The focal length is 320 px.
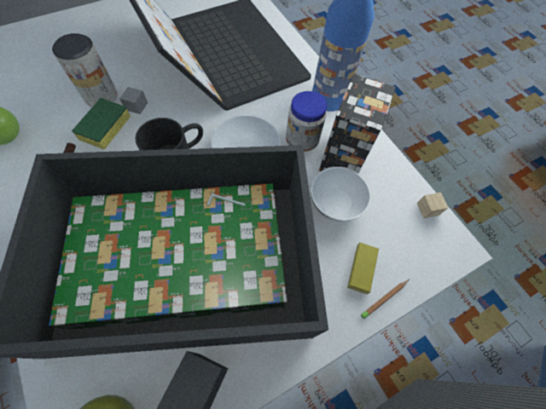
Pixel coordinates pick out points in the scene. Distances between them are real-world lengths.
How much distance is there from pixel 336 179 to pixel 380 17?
1733 mm

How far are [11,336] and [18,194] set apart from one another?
281 millimetres

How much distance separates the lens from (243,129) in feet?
2.084

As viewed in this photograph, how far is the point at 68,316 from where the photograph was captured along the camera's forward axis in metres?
0.424

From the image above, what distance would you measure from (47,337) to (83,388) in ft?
0.279

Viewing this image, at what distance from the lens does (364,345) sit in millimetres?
1079

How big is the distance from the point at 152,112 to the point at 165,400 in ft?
1.690

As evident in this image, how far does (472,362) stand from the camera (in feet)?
3.510

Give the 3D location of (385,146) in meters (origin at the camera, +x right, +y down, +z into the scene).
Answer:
(0.221, -0.114, 0.641)

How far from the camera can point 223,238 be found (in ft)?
1.582

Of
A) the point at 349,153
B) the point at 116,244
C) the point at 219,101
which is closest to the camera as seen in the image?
the point at 116,244

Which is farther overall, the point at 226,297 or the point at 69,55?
the point at 69,55

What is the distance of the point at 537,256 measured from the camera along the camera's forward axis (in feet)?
4.096

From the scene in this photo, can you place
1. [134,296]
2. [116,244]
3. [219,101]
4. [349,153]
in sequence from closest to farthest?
[134,296]
[116,244]
[349,153]
[219,101]

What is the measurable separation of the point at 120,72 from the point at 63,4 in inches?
10.62

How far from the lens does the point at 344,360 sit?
3.463ft

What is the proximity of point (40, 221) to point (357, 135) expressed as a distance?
46.6 centimetres

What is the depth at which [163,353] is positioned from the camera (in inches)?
18.09

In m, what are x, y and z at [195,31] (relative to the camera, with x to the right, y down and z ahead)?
(-0.178, -0.399, 0.751)

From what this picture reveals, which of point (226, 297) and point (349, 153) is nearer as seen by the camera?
point (226, 297)

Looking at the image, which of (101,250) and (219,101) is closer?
(101,250)

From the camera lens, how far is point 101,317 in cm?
42.6

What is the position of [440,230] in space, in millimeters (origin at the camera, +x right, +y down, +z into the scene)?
(291, 45, 564)
